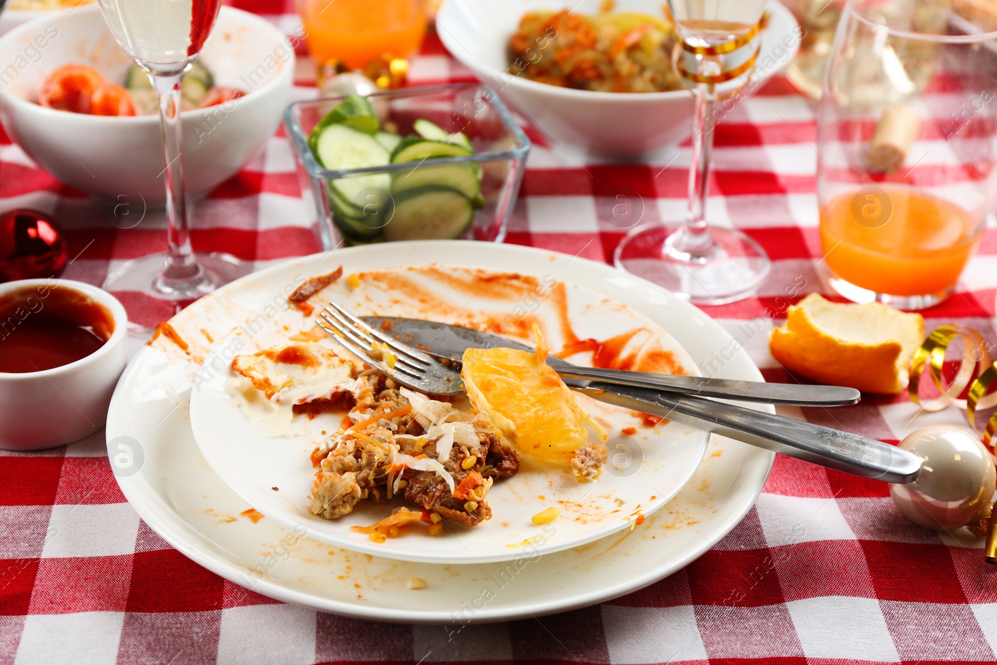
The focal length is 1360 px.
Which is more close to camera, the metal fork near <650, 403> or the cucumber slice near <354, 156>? metal fork
